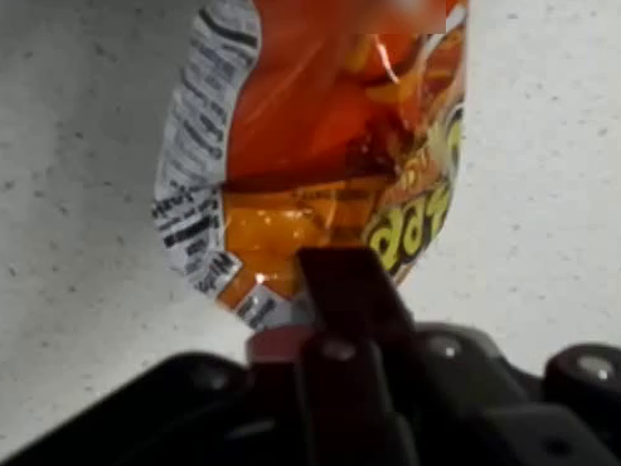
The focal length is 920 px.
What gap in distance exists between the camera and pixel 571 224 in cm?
36.8

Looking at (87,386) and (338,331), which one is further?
(87,386)

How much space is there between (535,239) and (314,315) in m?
0.23

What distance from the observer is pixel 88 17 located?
0.21m

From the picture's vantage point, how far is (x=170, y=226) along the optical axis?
0.18 meters

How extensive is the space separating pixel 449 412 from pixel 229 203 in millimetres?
72

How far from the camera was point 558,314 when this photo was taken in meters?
0.40

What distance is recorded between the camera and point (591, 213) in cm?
37.0

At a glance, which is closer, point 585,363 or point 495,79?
point 585,363

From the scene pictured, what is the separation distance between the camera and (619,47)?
12.62 inches

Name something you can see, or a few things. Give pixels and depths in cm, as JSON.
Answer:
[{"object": "orange snack bag", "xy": [315, 134], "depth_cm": 17.4}]

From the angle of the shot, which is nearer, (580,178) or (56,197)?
(56,197)

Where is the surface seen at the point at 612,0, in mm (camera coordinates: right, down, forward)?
(93, -73, 305)

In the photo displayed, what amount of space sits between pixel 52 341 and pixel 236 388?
0.542 feet

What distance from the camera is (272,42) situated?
6.49 inches

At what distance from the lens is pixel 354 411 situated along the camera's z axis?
11.0 cm

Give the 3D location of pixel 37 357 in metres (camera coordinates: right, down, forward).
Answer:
(-0.082, 0.038, 0.271)

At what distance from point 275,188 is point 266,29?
0.098ft
